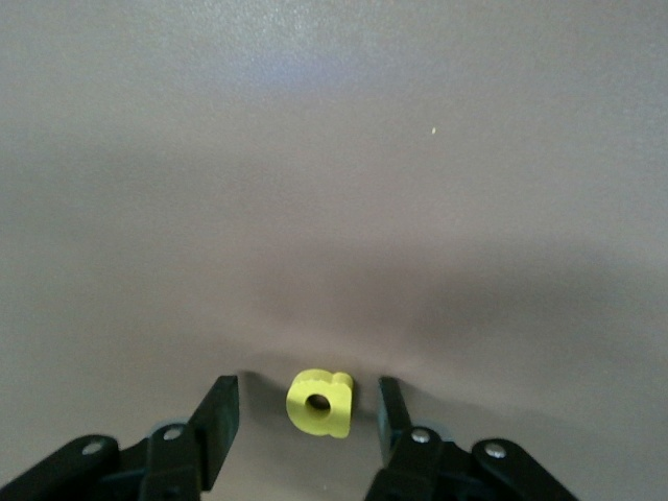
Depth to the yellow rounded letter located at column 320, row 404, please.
15.8 centimeters.
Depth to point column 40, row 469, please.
10.1 centimeters.
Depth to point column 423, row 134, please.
13.0 centimeters.
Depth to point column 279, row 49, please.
13.0 centimeters.
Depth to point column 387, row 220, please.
13.8 centimeters.
